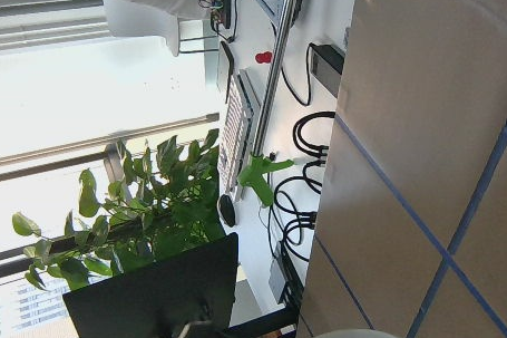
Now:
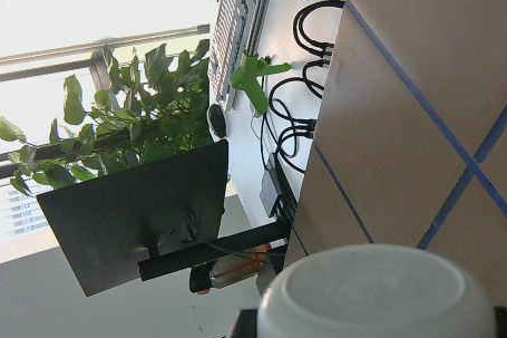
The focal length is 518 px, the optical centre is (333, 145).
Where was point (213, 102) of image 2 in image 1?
[223, 192]
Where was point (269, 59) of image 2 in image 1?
[273, 156]
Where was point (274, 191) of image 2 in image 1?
[282, 278]
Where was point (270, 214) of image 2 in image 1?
[279, 301]
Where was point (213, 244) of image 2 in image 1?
[225, 333]
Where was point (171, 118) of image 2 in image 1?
[181, 206]
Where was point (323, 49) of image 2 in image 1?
[320, 151]
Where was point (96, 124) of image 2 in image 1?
[109, 215]
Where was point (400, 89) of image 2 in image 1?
[384, 191]
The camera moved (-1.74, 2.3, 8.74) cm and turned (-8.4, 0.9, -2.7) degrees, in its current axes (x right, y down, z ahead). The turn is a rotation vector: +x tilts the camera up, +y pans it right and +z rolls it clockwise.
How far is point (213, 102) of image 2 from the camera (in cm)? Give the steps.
Same point in image 1: (223, 192)
Lens distortion: small
Without the rotation = (223, 192) rotated by (8.4, -0.9, 2.7) degrees = (214, 111)
Disparity in y = 111 - 102 = 9 px, too small to triangulate
Estimated depth: about 155.1 cm
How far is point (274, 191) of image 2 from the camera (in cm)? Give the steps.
Same point in image 1: (282, 278)
Lens distortion: small
Without the rotation = (282, 278) rotated by (8.4, -0.9, 2.7) degrees = (271, 197)
Disparity in y = 197 - 191 = 6 px, too small to triangulate
Estimated depth: about 113.7 cm
